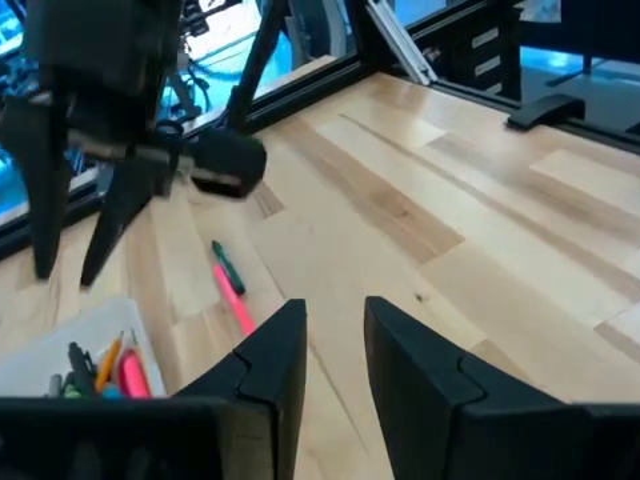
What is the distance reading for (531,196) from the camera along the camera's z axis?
32.9 cm

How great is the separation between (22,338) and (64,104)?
11.09 inches

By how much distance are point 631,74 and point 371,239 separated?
2.326m

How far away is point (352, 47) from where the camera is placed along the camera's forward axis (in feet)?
2.094

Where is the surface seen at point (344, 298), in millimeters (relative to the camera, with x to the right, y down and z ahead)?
(17, 41, 305)

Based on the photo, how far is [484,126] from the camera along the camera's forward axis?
428 millimetres

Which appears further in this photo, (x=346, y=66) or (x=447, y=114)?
(x=346, y=66)

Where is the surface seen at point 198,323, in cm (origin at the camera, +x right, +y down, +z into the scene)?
(-9.5, 6.5, 33.1)

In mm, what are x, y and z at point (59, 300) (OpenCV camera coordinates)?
(-263, 61, 419)

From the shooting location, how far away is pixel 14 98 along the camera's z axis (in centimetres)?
20.7

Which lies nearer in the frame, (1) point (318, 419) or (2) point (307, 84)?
(1) point (318, 419)

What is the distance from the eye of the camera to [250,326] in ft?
1.013

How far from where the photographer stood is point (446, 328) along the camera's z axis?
261mm

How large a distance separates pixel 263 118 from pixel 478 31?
1.122 ft

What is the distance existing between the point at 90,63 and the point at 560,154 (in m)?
0.342

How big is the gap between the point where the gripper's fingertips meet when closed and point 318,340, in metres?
0.179

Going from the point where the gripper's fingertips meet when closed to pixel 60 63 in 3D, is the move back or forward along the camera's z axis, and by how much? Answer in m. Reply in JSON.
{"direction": "forward", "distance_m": 0.073}

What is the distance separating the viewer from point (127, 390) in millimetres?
282

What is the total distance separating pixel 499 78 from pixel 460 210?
46.0 cm

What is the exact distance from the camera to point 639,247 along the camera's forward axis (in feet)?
0.871

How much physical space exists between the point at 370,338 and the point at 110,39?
0.568 feet

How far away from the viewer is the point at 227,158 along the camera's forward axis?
240 mm

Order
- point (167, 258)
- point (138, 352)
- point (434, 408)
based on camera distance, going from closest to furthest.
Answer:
point (434, 408), point (138, 352), point (167, 258)

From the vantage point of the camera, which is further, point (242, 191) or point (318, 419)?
point (242, 191)

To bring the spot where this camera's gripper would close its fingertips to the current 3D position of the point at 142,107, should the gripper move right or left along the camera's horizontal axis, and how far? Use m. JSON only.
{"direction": "left", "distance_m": 0.099}

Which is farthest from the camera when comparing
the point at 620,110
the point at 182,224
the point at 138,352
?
the point at 620,110

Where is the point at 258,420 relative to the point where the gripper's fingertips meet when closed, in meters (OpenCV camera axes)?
(-0.011, 0.000, -0.063)
